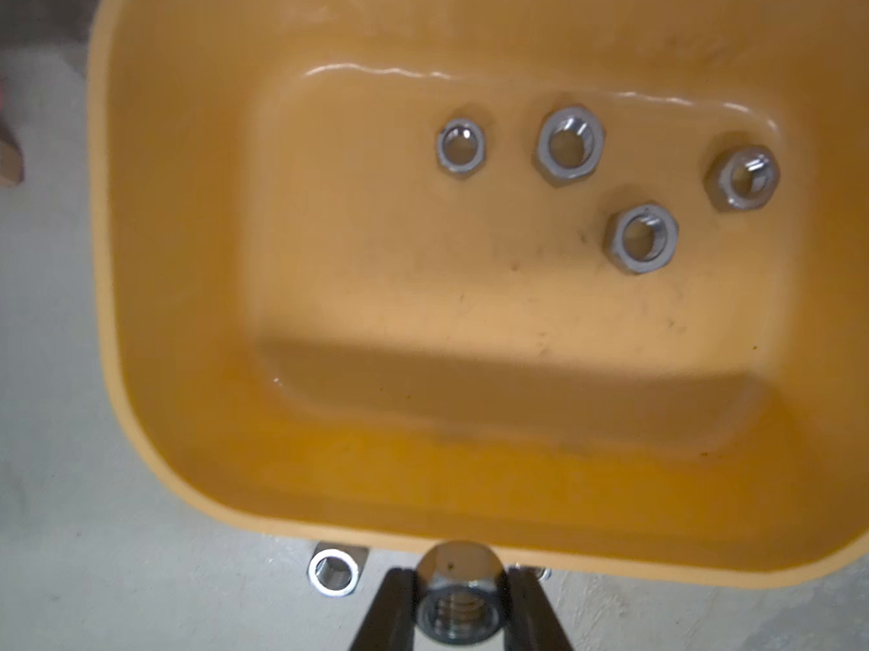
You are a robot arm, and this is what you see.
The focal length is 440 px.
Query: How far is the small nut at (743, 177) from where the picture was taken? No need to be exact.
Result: 17 cm
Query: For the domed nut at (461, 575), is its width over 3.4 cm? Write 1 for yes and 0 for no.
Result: 0
